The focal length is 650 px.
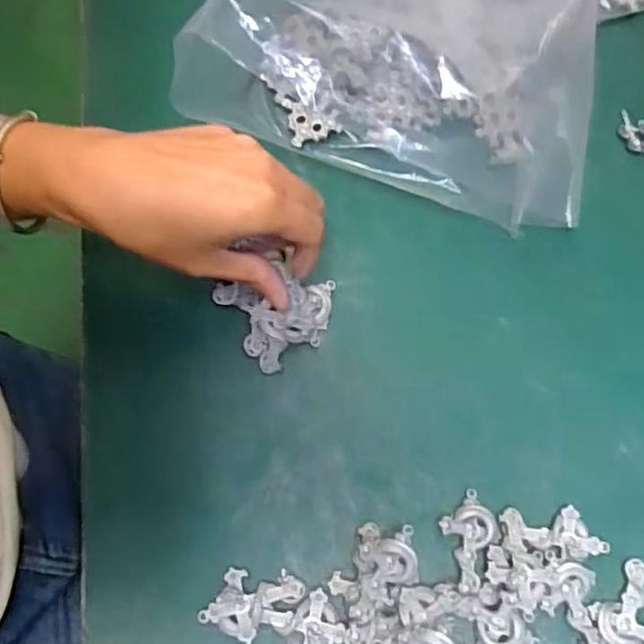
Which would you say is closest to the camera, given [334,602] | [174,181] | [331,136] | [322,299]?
[174,181]

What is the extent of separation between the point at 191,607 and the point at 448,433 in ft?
0.539

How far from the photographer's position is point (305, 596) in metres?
0.329

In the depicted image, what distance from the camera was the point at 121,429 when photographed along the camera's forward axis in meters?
0.353

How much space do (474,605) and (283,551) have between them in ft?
0.319

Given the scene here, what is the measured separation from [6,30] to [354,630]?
138.8 centimetres

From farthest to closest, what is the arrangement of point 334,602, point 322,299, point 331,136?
point 331,136 > point 322,299 > point 334,602

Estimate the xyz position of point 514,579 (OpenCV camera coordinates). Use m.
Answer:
(0.094, 0.127, 0.332)

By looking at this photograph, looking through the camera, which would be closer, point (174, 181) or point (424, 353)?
point (174, 181)

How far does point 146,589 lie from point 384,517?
12.8 centimetres

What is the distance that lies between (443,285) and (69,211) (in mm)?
221

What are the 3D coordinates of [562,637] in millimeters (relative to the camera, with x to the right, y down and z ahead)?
(119, 157, 338)

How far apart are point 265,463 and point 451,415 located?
4.26 inches

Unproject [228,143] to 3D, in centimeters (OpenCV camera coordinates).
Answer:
(-4.3, -8.3, 29.9)

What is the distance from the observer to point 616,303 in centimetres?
40.7

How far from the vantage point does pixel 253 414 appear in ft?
1.191

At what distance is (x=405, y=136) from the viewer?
42.2 cm

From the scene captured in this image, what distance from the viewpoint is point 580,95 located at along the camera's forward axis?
15.47 inches

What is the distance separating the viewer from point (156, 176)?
27.9 centimetres

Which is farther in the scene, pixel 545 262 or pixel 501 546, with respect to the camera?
pixel 545 262

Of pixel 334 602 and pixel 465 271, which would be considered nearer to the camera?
pixel 334 602

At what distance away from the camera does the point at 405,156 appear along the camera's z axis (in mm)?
421

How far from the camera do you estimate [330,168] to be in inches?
16.31
